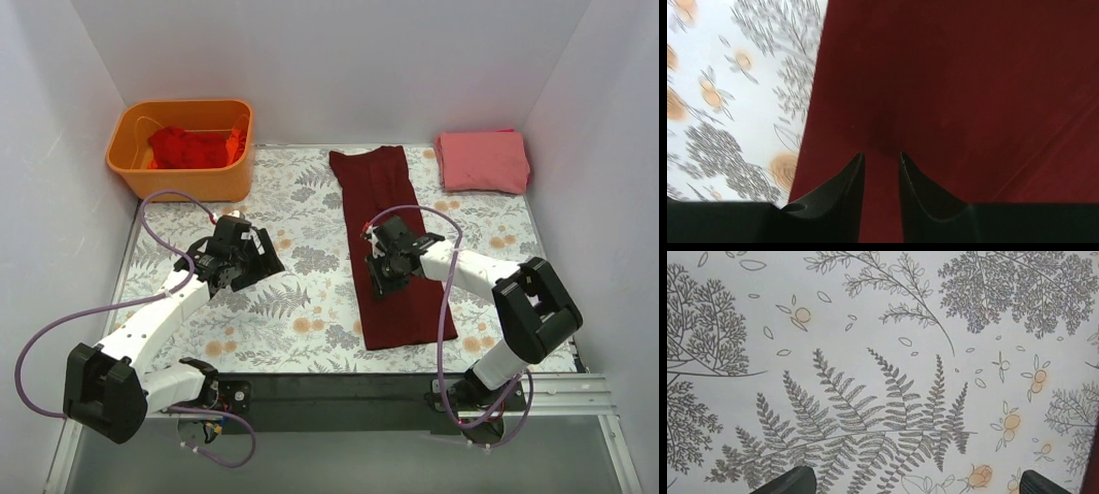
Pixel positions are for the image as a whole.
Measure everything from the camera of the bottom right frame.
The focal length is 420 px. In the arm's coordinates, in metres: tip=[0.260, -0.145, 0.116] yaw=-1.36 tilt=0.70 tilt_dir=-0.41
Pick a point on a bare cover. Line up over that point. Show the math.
Bare cover: pixel (851, 327)
Where the gripper would land: (836, 406)
Error right in the image ≈ 0.010 m
Error up in the image ≈ 0.042 m
Image right, in the arm's axes = (cos(yaw), sin(yaw)) = (cos(-1.36), sin(-1.36)) = (0.209, -0.978)
Image up, in the arm's axes = (-sin(yaw), cos(yaw)) = (0.978, 0.209)
Move = error right · image right + error up · image up = 0.010 · (0.209, -0.978) + 0.042 · (0.978, 0.209) = (0.043, -0.001) m
Target = tip + move = (0.260, -0.145) + (0.043, -0.001) = (0.303, -0.146) m
Distance to move = √(0.043² + (-0.001)²) = 0.043 m
Already lined up (within 0.02 m)? 0.043 ≥ 0.02, so no
